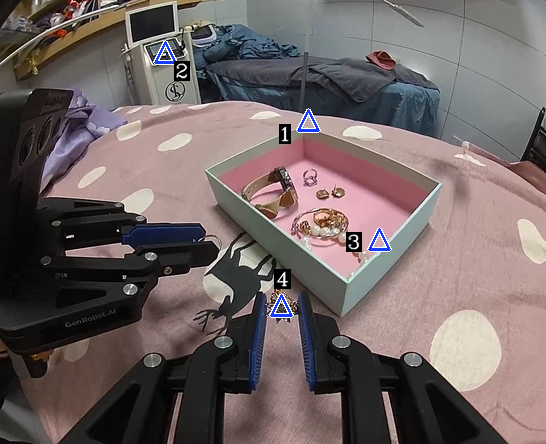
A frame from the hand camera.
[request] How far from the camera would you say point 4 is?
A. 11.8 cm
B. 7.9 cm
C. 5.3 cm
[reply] A
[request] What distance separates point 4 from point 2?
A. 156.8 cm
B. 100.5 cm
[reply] A
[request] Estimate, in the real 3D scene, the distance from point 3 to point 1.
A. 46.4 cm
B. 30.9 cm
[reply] B
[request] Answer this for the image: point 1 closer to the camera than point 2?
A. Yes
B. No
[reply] A
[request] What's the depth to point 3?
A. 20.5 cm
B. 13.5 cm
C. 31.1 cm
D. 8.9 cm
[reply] A
